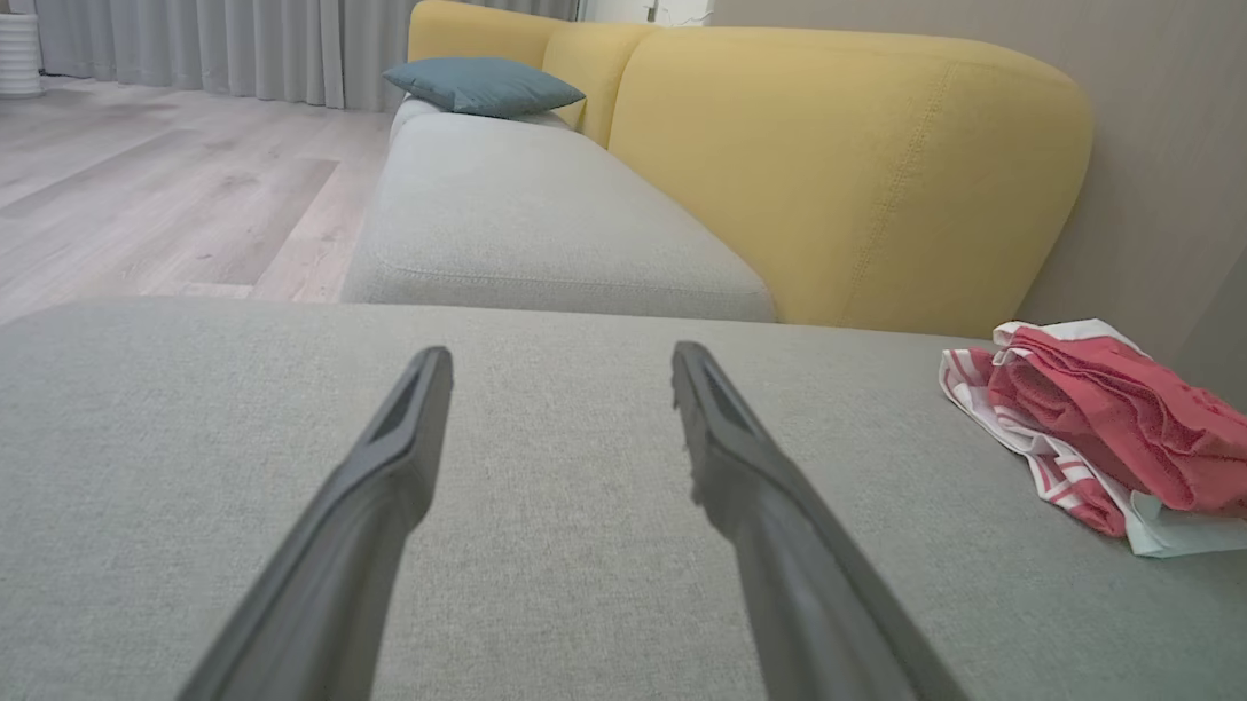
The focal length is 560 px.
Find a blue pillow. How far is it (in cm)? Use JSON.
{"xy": [479, 87], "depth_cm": 165.4}
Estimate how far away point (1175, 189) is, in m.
0.613
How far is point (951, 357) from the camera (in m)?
0.440
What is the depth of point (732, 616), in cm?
24.3
